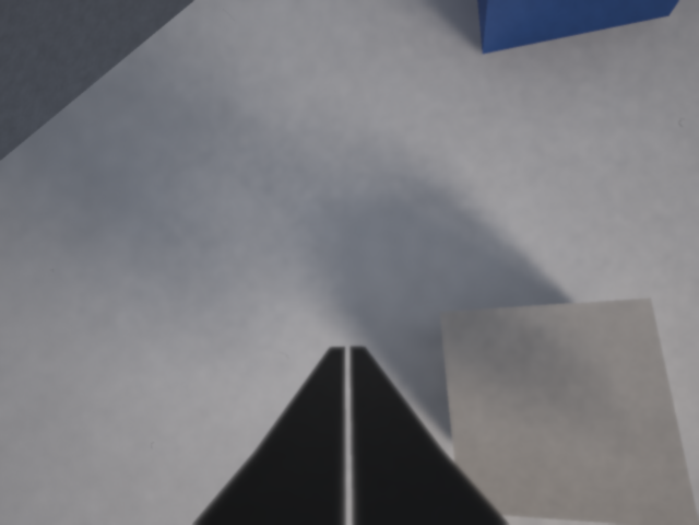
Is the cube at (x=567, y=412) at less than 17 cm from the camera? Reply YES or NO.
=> YES
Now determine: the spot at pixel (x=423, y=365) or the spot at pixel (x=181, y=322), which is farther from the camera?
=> the spot at pixel (x=181, y=322)
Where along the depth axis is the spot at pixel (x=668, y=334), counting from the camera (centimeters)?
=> approx. 10.2 cm
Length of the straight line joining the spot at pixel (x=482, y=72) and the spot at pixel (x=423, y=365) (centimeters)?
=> approx. 10.5 cm
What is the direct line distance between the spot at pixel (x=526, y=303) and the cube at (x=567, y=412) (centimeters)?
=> approx. 4.7 cm
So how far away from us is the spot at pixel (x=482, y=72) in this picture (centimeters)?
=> approx. 13.1 cm
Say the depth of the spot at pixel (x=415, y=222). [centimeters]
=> approx. 12.8 cm
